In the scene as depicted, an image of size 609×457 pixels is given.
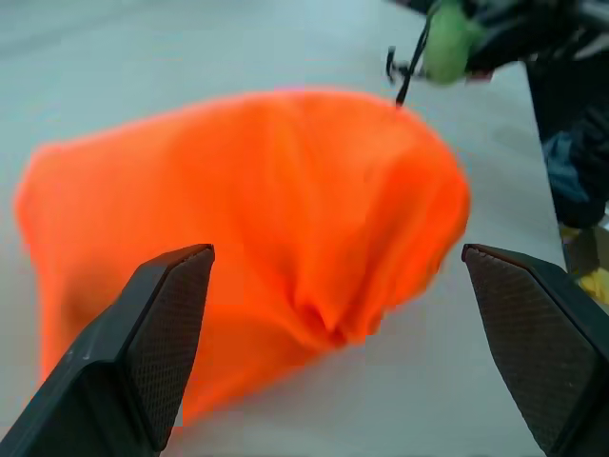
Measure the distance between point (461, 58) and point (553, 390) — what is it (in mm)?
209

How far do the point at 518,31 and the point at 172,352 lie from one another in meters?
0.257

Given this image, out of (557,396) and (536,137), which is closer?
(557,396)

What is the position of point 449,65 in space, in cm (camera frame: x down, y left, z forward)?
(-9.9, -8.8, 22.1)

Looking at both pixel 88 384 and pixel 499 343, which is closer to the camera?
pixel 88 384

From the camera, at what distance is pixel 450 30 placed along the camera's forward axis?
214mm

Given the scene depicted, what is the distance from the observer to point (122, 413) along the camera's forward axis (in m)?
0.061

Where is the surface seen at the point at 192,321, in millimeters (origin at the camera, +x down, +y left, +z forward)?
(21, 25, 87)

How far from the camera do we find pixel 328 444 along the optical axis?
0.425 ft

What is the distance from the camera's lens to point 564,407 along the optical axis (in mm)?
64

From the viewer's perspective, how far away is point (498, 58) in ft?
0.749

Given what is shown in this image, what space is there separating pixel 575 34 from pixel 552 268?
23.3 cm

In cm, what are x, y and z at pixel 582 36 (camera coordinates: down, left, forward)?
(-12.2, -17.7, 23.1)

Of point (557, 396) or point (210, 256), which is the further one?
point (210, 256)

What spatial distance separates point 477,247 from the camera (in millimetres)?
102

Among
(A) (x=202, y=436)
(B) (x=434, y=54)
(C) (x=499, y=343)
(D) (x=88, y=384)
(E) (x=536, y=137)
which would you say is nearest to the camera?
(D) (x=88, y=384)

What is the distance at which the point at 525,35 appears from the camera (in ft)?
0.729

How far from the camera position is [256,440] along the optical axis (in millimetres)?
123

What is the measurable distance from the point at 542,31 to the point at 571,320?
0.232 metres

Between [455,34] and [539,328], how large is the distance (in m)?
0.200

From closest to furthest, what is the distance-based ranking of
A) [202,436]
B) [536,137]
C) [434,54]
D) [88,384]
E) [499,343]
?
[88,384]
[499,343]
[202,436]
[434,54]
[536,137]

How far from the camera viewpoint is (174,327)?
0.076m

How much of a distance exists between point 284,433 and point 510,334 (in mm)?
83
